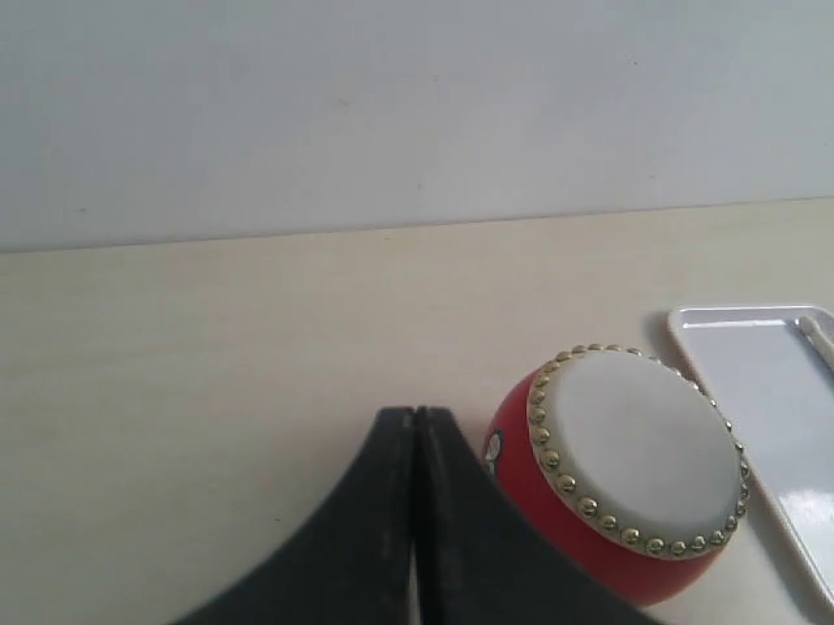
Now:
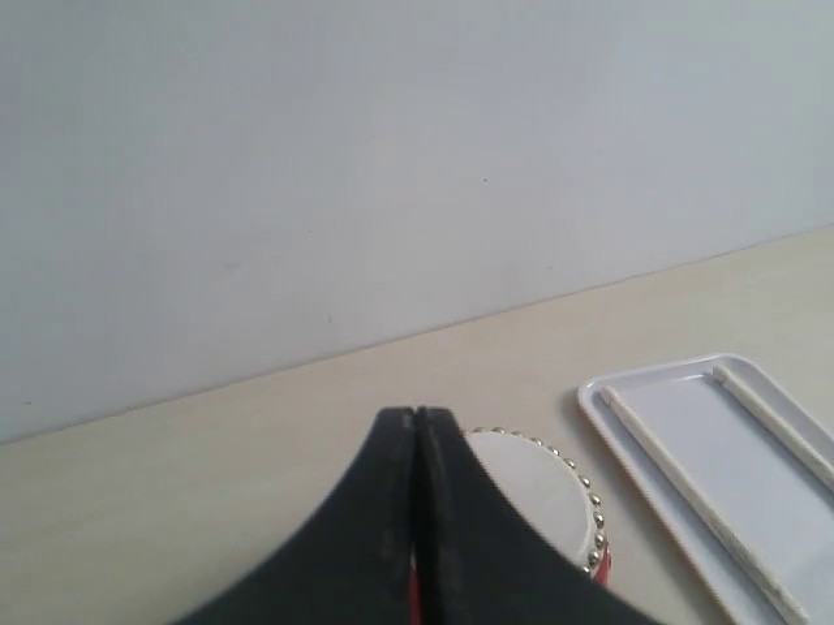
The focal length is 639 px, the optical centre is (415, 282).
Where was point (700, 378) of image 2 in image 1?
[783, 325]
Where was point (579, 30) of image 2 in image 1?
out of view
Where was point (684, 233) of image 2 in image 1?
[793, 169]
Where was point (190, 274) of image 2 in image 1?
[299, 96]
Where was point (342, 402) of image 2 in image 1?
[421, 276]
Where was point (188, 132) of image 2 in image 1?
out of view
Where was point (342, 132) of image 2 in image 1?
out of view
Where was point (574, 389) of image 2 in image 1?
[663, 313]
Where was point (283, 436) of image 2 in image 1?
[360, 299]
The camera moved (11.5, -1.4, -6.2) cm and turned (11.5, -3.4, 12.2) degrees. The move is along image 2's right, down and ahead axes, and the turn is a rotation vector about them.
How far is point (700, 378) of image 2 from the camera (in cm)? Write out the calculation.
Match in image 1: (783, 325)
Lens distortion: small
Corrected for the turn = (783, 325) rotated by (-11.5, 3.4, -12.2) degrees = (859, 371)
Parallax in x = 859 - 700 = 159 px
Pixels from centre = 859 - 415 = 444 px
Depth = (focal length · move right - pixels from centre · move ahead) / parallax = (639 · 11.5 - 444 · (-6.2)) / 159 = (7348.5 - (-2752.8)) / 159 = 10101.3 / 159 = 63.5 cm
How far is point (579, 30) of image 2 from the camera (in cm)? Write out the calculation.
Match in image 1: out of view, so can't triangulate
Depth ≈ 55.0 cm
